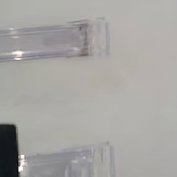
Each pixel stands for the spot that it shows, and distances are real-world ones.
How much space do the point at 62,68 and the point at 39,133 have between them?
0.062 meters

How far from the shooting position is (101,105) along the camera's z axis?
1.206 ft

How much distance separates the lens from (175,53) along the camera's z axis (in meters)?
0.388

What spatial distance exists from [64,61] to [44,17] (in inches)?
2.25

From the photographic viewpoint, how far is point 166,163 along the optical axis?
1.094ft

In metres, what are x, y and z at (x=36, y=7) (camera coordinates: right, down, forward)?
(-0.050, -0.077, 0.436)

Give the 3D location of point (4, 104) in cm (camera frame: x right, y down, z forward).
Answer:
(-6.8, 1.3, 38.0)

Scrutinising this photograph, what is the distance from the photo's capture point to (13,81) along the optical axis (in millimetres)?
392

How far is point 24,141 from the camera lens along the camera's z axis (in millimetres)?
359

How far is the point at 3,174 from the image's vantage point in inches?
4.46

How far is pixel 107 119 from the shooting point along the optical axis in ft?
1.182

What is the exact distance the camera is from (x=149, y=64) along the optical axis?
0.384m

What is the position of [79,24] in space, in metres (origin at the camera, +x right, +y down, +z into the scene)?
(-0.008, -0.059, 0.418)

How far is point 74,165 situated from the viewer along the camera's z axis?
1.123 feet

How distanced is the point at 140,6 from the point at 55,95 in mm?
121

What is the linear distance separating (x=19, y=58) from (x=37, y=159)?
99 millimetres

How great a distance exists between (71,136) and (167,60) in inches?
4.13
